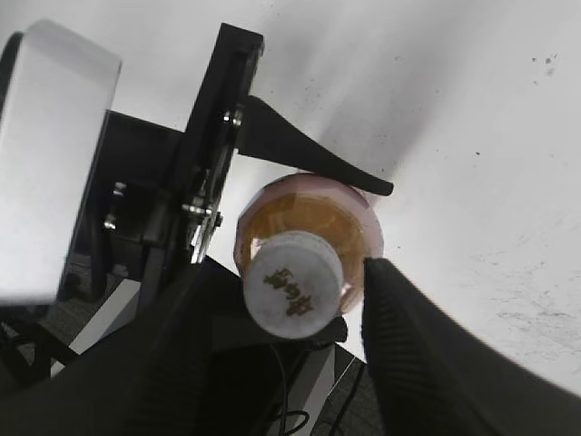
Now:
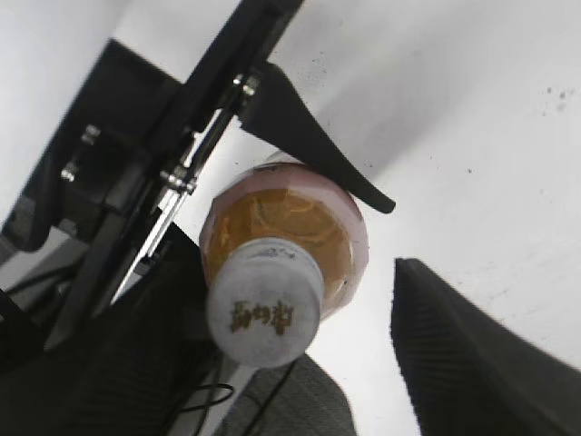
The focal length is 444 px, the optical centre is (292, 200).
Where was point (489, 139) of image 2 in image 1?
[487, 118]
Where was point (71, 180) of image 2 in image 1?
[113, 228]
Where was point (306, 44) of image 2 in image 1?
[297, 76]
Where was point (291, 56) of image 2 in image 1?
[286, 90]
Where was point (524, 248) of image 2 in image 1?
[550, 213]
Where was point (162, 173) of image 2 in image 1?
[183, 205]
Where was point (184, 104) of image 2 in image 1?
[190, 147]
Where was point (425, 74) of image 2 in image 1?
[410, 75]
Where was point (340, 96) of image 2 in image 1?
[338, 114]
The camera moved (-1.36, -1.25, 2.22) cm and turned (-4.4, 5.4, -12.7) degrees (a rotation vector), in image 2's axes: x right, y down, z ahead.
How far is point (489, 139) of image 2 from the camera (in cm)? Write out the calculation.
Match in image 1: (487, 118)
Lens distortion: small
Without the rotation = (487, 118) rotated by (4.4, -5.4, 12.7) degrees = (458, 126)
Parallax in x = 458 - 489 = -31 px
Pixels from centre = 458 - 292 = 166 px
Depth = (focal length * move right - pixels from centre * move ahead) / parallax = (444 * (-1.36) - 166 * 2.22) / (-31) = (-603.84 - 368.52) / (-31) = -972.36 / (-31) = 31.4 cm
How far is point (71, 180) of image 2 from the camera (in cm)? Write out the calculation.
Match in image 1: (113, 228)
Lens distortion: small
Without the rotation = (113, 228) rotated by (4.4, -5.4, 12.7) degrees = (64, 148)
Parallax in y = 148 - 180 = -32 px
Pixels from centre = 148 - 200 = -52 px
Depth = (focal length * move down - pixels from centre * move ahead) / parallax = (444 * (-1.25) - (-52) * 2.22) / (-32) = (-555 - (-115.44)) / (-32) = -439.56 / (-32) = 13.7 cm
